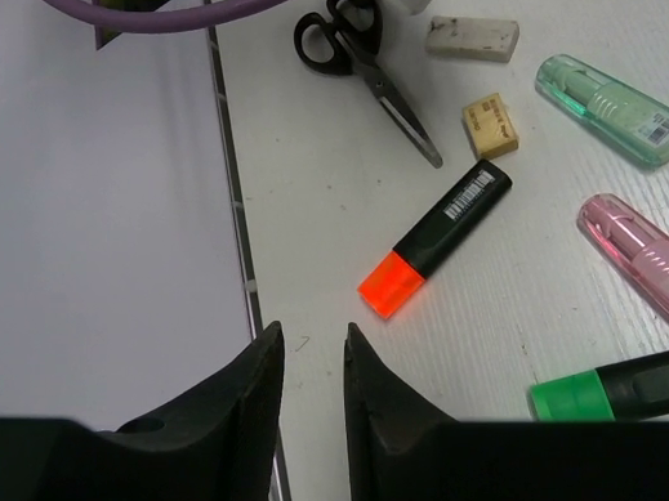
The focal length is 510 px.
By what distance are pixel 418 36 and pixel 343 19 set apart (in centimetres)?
5.5

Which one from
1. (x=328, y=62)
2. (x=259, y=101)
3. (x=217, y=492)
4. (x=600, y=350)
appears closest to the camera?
(x=217, y=492)

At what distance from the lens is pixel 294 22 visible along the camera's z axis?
0.389 m

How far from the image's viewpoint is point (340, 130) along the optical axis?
0.347 metres

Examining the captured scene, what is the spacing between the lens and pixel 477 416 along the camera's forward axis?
0.866 ft

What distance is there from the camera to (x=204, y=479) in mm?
64

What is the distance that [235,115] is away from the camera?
39.3 cm

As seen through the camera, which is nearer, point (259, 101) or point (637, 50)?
point (637, 50)

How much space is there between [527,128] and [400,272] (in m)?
0.110

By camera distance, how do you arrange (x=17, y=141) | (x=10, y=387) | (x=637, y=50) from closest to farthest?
1. (x=637, y=50)
2. (x=10, y=387)
3. (x=17, y=141)

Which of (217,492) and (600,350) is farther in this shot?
(600,350)

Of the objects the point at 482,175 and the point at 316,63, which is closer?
the point at 482,175

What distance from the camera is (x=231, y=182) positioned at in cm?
37.7

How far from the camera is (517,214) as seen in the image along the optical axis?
0.925 feet

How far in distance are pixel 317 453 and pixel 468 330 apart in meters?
0.117

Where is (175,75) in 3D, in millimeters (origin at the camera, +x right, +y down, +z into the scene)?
(-133, -147, 432)

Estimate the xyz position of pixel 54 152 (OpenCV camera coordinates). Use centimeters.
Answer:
(-26.7, -9.4, 48.5)

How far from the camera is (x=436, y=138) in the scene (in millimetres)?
315

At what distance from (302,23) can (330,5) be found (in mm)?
25

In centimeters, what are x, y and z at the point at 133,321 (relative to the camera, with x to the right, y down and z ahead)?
(-15.5, 5.5, 38.7)

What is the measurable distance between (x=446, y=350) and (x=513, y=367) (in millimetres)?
37

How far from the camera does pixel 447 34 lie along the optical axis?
0.320 m

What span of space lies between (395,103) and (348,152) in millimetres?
43
